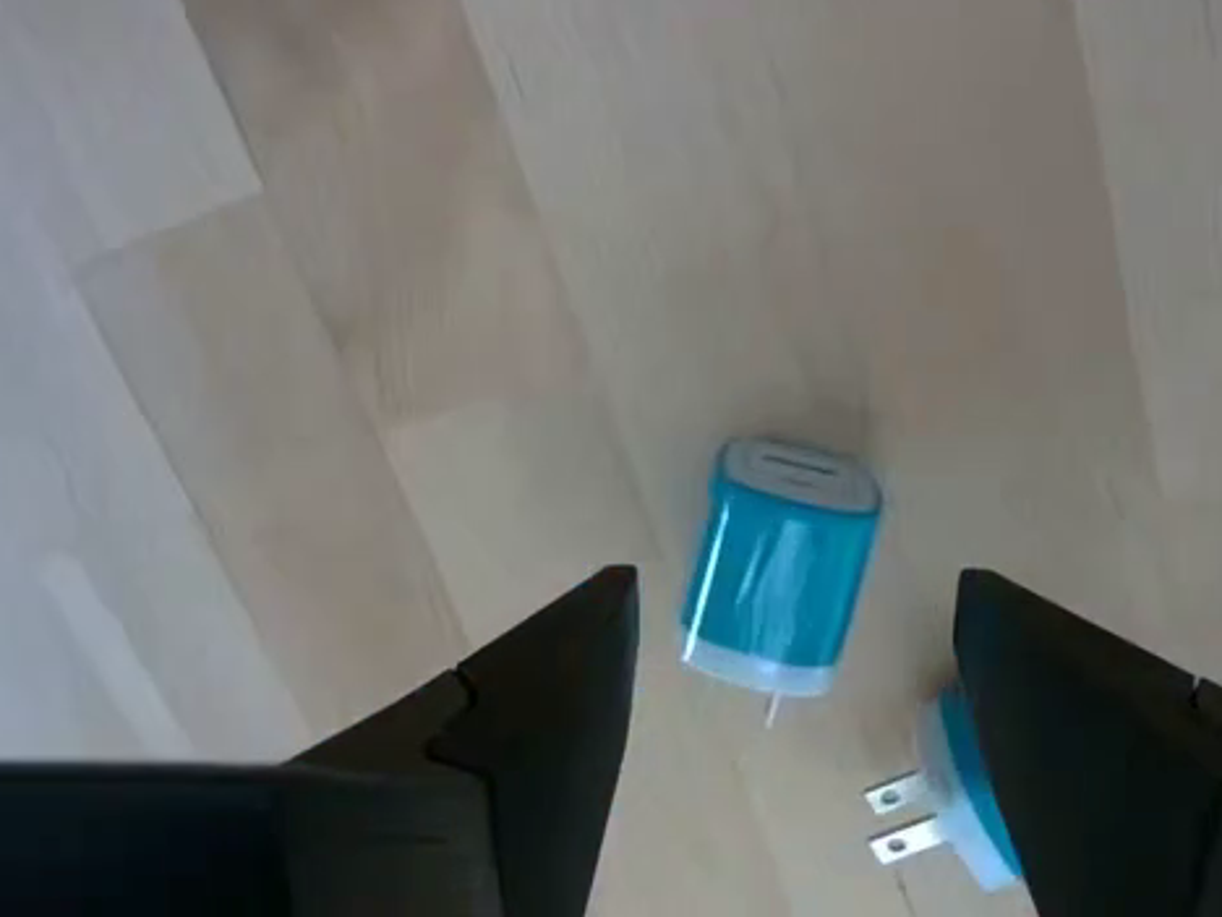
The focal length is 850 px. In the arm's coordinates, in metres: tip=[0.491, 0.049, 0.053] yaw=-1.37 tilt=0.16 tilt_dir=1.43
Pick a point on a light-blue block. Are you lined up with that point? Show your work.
Light-blue block: at (782, 565)
Where the gripper would land: (805, 517)
Gap right in the image ≈ -0.004 m
Gap up in the image ≈ -0.008 m
Image right, in the arm's axes = (cos(yaw), sin(yaw)) = (cos(-1.37), sin(-1.37)) = (0.199, -0.980)
Image up, in the arm's axes = (-sin(yaw), cos(yaw)) = (0.980, 0.199)
Move = gap right · image right + gap up · image up = -0.004 · (0.199, -0.980) + (-0.008) · (0.980, 0.199) = (-0.009, 0.002) m
Goal = tip + move = (0.491, 0.049) + (-0.009, 0.002) = (0.482, 0.051) m
Length of the move = √((-0.009)² + 0.002²) = 0.009 m
Lined up (within 0.02 m)? 0.009 < 0.02, so yes
